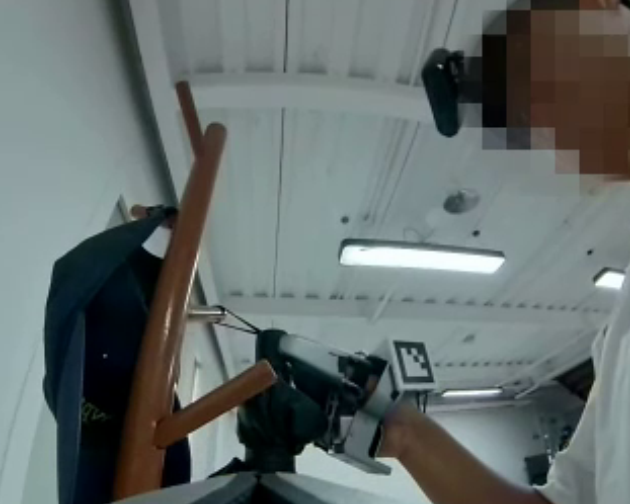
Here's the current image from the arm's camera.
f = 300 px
1. Seen from the camera, which is farther off, point (274, 252) or point (90, 98)?
point (274, 252)
2. Point (422, 334) — depth, in meters?
3.58
3. Along the viewing direction, how far away is point (470, 436), in meters?
4.65
4. What's the range from the camera to point (193, 314), in meters?
0.27
5. depth of point (529, 203)
In meters, please.
2.14
6. In this picture, how far from the camera is point (205, 264), in meters?
2.11
7. What's the distance between point (274, 252) and point (193, 314), in meters?
2.12
